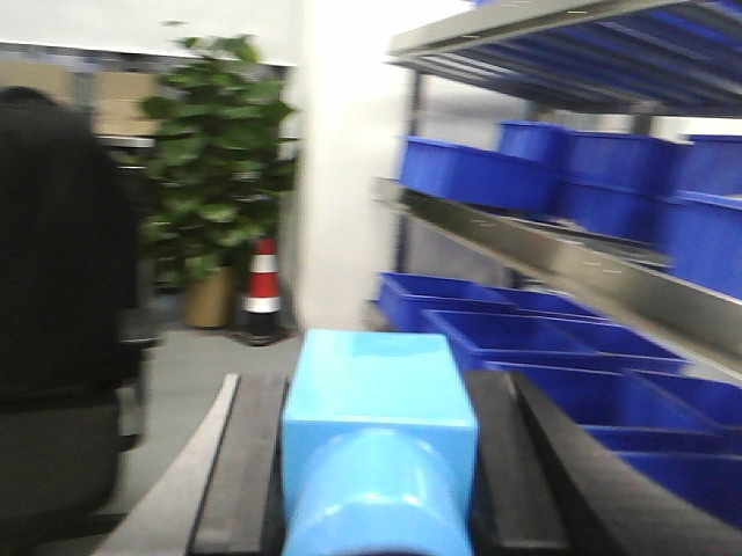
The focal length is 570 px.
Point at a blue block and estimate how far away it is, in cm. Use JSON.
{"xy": [377, 410], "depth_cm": 8.9}
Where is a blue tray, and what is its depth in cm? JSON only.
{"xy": [704, 480], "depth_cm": 108.2}
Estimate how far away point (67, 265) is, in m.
1.051
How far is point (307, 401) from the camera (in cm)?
9.1
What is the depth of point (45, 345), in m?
1.039
